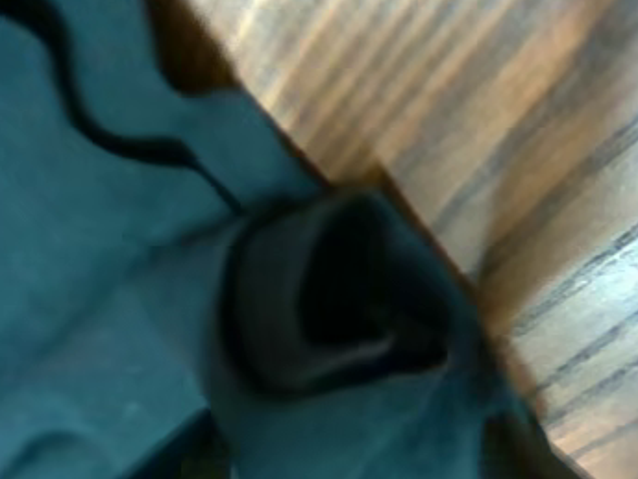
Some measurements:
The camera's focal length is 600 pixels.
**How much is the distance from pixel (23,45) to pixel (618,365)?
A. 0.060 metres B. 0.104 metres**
B

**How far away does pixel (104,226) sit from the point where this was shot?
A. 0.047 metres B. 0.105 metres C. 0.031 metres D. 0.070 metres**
B

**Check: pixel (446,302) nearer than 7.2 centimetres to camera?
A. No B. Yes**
A

